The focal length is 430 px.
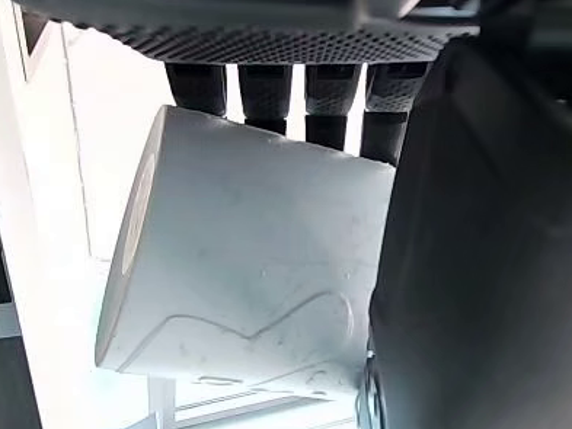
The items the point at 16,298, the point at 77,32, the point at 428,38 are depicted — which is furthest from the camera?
the point at 77,32

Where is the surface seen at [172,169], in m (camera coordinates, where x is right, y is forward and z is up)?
(-0.024, 0.092, 0.010)

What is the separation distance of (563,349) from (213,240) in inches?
2.46

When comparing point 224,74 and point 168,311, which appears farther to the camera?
point 224,74

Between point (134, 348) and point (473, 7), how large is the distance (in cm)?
8.5

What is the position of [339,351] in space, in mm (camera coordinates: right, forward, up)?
(12, 98, -30)

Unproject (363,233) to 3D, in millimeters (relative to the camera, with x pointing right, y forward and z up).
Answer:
(17, 97, -4)

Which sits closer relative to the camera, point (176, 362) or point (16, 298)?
point (176, 362)

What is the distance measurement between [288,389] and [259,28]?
0.076 meters

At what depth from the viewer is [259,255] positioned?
93 mm

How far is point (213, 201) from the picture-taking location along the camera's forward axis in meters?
0.093

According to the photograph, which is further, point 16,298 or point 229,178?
point 16,298

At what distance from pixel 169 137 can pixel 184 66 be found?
2.4 centimetres

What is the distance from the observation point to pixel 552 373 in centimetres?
5.2

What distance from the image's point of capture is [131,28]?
6.2 centimetres

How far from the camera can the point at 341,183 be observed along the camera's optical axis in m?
0.099

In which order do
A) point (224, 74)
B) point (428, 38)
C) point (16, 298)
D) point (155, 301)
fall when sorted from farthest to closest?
point (16, 298)
point (224, 74)
point (155, 301)
point (428, 38)

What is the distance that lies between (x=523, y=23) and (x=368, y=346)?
0.062 meters

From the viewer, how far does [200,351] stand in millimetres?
94

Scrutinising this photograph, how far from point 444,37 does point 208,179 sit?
54 millimetres

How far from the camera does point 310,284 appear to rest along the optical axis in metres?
0.095

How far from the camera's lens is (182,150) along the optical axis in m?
0.094

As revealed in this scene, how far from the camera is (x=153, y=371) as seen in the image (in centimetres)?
9.4
